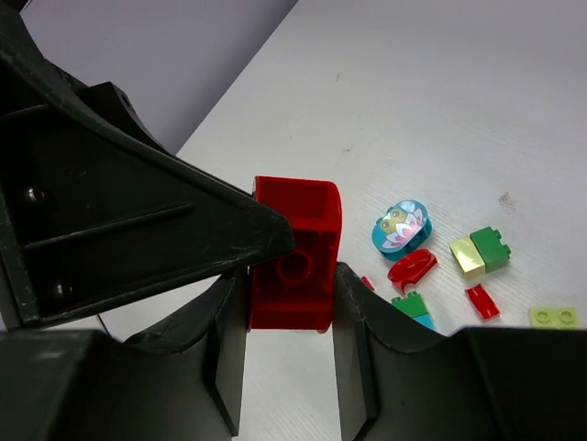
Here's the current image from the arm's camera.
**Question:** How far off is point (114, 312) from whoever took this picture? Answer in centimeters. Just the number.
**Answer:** 54.4

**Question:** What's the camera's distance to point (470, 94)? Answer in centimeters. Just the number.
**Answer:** 42.1

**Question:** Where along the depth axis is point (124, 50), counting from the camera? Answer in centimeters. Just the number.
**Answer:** 54.0

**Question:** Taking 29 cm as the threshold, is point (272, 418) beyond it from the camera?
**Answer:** yes

